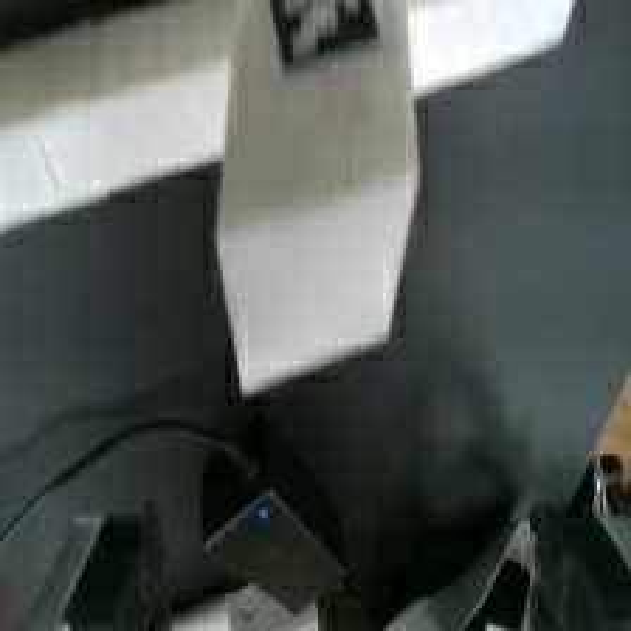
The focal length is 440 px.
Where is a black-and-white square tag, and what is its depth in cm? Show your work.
Pixel: (308, 32)
Opposite edges: (277, 35), (378, 35)
Span in the image = 378 - 277 = 101 px
Real span ~ 2.1 cm
Depth = focal length * real span / span in the image = 440 * 2.1 / 101 = 9.1 cm
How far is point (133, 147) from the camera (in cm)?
14.7
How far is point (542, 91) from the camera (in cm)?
21.8
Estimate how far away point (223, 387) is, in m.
0.26
